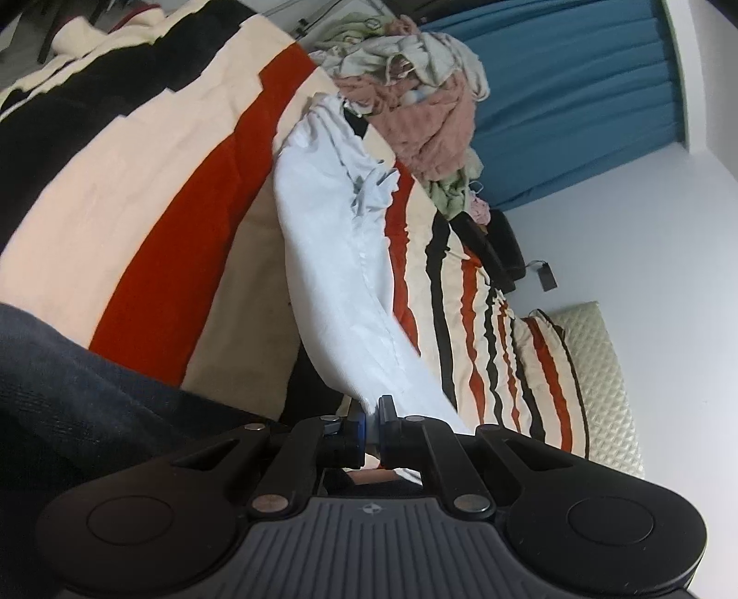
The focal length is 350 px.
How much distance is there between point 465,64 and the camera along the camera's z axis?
3.881 ft

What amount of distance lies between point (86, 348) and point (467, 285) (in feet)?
3.227

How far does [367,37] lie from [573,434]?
6.406ft

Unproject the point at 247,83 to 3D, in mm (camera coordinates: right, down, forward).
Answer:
(-193, -368, 410)

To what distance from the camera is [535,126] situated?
1712 millimetres

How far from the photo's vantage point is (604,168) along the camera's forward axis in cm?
188.8

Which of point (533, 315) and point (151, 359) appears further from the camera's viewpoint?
point (533, 315)

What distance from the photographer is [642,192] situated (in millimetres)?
1661

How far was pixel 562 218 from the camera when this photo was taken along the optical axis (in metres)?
2.013

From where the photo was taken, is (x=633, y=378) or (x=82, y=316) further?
(x=633, y=378)

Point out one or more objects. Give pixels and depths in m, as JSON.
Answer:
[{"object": "blue curtain", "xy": [577, 92], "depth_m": 1.452}, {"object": "quilted cream pillow", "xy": [595, 369], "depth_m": 1.446}]

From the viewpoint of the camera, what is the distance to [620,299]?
62.01 inches

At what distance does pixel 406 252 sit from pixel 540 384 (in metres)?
0.986

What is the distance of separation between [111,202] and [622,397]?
6.203 ft

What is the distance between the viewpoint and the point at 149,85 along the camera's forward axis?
0.248 m

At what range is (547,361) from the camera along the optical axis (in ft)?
4.720

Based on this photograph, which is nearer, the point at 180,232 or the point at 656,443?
the point at 180,232

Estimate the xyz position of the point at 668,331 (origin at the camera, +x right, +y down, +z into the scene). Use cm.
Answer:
(157.4, 5.3, 133.0)
